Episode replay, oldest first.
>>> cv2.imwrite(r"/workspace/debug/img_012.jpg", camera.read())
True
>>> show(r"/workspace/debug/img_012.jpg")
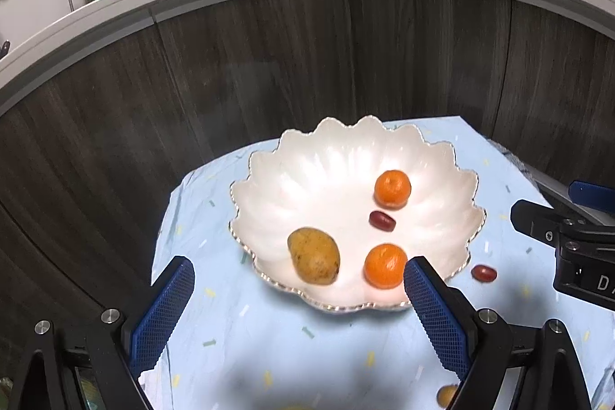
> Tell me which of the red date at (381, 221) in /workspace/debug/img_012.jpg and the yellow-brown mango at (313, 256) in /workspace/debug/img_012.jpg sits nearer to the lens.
the yellow-brown mango
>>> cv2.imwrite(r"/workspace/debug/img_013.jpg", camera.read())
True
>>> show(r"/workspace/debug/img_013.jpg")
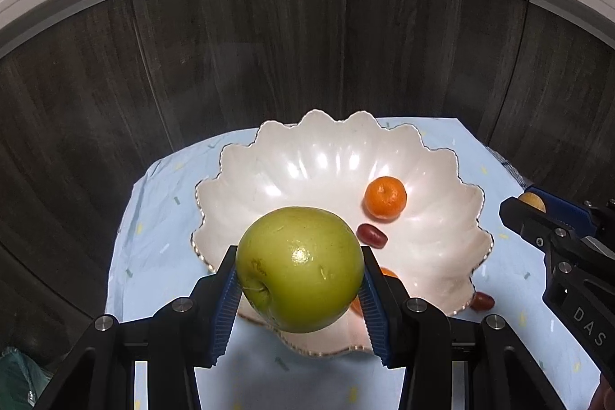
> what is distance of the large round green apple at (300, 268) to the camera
~8.0 centimeters
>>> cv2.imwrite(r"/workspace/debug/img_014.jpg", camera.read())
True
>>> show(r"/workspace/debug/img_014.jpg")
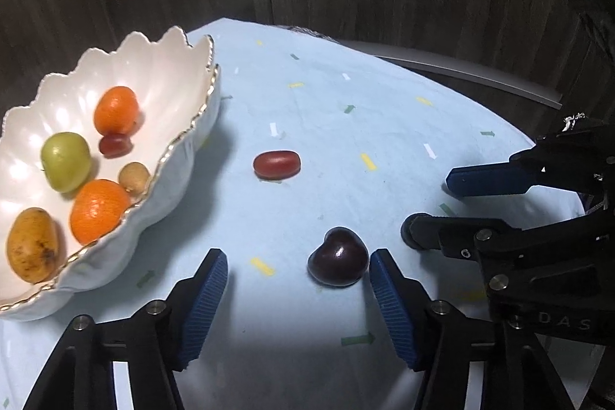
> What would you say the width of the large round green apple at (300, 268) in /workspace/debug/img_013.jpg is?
~4.4 centimeters
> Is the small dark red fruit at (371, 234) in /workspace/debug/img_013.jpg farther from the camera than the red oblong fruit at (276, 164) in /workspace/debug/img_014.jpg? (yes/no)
yes
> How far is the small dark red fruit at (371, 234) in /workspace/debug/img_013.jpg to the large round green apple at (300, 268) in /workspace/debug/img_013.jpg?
~20.2 centimeters
